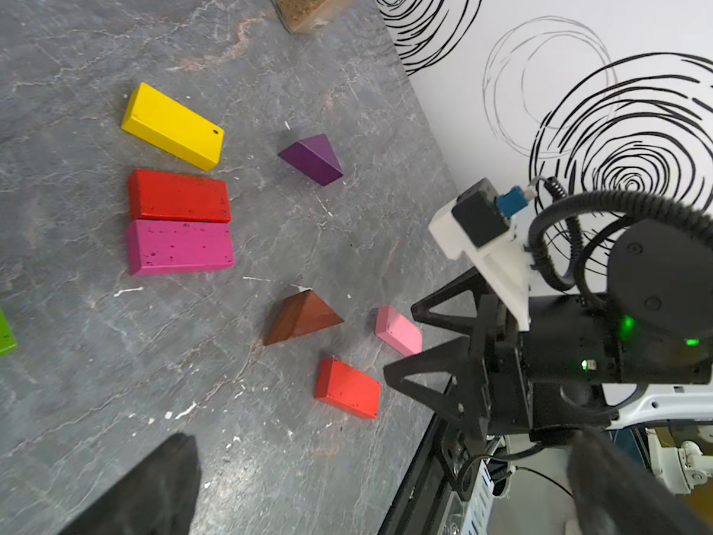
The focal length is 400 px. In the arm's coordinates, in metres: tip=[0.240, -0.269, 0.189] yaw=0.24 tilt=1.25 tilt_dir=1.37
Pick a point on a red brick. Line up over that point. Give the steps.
Red brick: at (177, 197)
Spot straight below the gripper: (81, 470)
Error right in the picture: about 0.000 m
Error up in the picture: about 0.142 m
Picture right, in the arm's axes = (cos(yaw), sin(yaw)) = (cos(0.24), sin(0.24)) = (0.971, 0.238)
Picture up, in the arm's axes = (-sin(yaw), cos(yaw)) = (-0.238, 0.971)
Move = error right * picture right + error up * picture up = 0.000 * (0.971, 0.238) + 0.142 * (-0.238, 0.971) = (-0.034, 0.138) m
New position = tip + move = (0.240, -0.269) + (-0.034, 0.138) = (0.206, -0.131) m
Distance to move = sqrt((-0.034)^2 + 0.138^2) = 0.142 m
Lined up to begin with (within 0.02 m)? 0.142 >= 0.02, so no
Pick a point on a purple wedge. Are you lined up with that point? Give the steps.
Purple wedge: at (314, 161)
Spot straight below the gripper: (81, 470)
Error right in the picture: about 0.100 m
Error up in the picture: about 0.232 m
Picture right, in the arm's axes = (cos(yaw), sin(yaw)) = (cos(0.24), sin(0.24)) = (0.971, 0.238)
Picture up, in the arm's axes = (-sin(yaw), cos(yaw)) = (-0.238, 0.971)
Move = error right * picture right + error up * picture up = 0.100 * (0.971, 0.238) + 0.232 * (-0.238, 0.971) = (0.042, 0.249) m
New position = tip + move = (0.240, -0.269) + (0.042, 0.249) = (0.282, -0.020) m
Distance to move = sqrt(0.042^2 + 0.249^2) = 0.253 m
Lined up (within 0.02 m)? 0.253 >= 0.02, so no
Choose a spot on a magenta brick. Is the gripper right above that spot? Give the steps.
Magenta brick: at (180, 247)
Spot straight below the gripper: (81, 470)
Error right in the picture: about 0.010 m
Error up in the picture: about 0.111 m
Picture right, in the arm's axes = (cos(yaw), sin(yaw)) = (cos(0.24), sin(0.24)) = (0.971, 0.238)
Picture up, in the arm's axes = (-sin(yaw), cos(yaw)) = (-0.238, 0.971)
Move = error right * picture right + error up * picture up = 0.010 * (0.971, 0.238) + 0.111 * (-0.238, 0.971) = (-0.017, 0.110) m
New position = tip + move = (0.240, -0.269) + (-0.017, 0.110) = (0.223, -0.159) m
Distance to move = sqrt((-0.017)^2 + 0.110^2) = 0.111 m
Lined up (within 0.02 m)? 0.111 >= 0.02, so no
